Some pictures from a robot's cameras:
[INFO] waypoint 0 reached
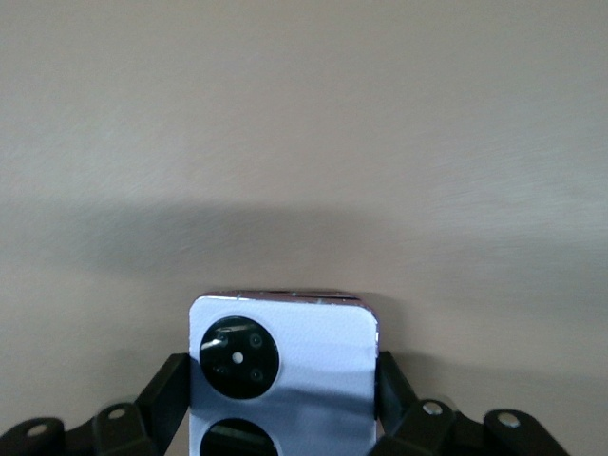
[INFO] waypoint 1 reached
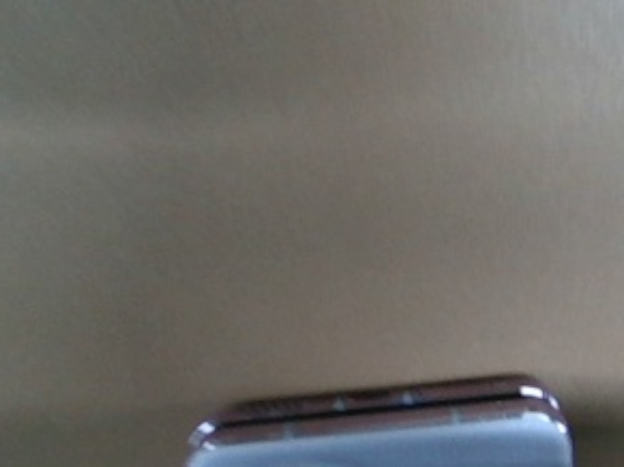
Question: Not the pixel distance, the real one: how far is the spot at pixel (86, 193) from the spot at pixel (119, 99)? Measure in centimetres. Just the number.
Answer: 2.0

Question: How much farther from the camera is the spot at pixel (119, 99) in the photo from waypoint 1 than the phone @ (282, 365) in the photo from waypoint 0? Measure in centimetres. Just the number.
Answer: 2.7

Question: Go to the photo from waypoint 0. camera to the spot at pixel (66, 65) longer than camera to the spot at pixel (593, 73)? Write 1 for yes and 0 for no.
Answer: 1

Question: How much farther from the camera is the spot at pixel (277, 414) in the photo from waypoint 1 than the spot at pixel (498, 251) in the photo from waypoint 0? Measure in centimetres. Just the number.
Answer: 2.5

